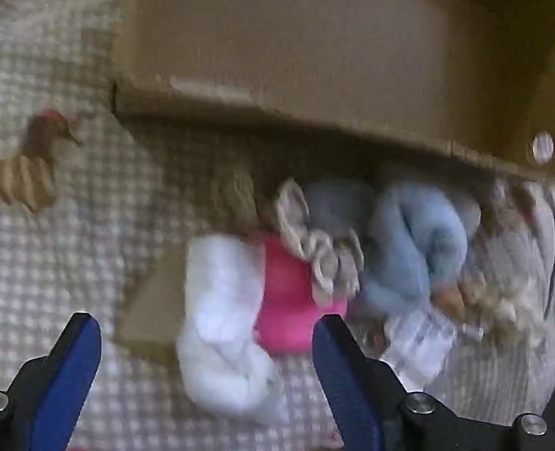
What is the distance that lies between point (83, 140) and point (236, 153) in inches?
2.91

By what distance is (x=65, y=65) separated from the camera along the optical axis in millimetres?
172

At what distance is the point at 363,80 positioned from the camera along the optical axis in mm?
239

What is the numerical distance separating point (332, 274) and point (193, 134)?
0.316 feet

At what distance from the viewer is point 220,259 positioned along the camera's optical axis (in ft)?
0.48

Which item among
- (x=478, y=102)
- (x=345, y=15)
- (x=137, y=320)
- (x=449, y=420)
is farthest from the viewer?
(x=478, y=102)

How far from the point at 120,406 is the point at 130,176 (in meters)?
0.10

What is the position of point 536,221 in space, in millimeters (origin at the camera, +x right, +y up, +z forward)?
(204, 1, 280)

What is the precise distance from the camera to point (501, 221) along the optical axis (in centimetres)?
27.7

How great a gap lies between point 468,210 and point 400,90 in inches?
3.88

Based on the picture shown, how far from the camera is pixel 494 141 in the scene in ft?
0.96

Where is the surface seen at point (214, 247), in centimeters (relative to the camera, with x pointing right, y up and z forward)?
(-2.2, -0.8, 14.7)

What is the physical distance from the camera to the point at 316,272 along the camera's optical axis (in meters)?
0.14

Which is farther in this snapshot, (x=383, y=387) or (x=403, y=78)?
(x=403, y=78)

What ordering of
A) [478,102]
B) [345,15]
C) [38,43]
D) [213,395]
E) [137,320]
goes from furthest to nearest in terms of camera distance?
1. [478,102]
2. [345,15]
3. [38,43]
4. [137,320]
5. [213,395]

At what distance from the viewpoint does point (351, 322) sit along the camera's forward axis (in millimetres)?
198

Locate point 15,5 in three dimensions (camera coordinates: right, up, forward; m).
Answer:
(-0.140, 0.123, 0.172)

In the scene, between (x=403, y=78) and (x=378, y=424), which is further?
(x=403, y=78)

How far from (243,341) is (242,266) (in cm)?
2.8

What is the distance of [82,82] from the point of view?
0.573 feet

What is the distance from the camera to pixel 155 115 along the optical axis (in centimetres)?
17.1

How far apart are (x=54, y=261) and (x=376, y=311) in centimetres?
13.9

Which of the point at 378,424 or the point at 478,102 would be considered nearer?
the point at 378,424
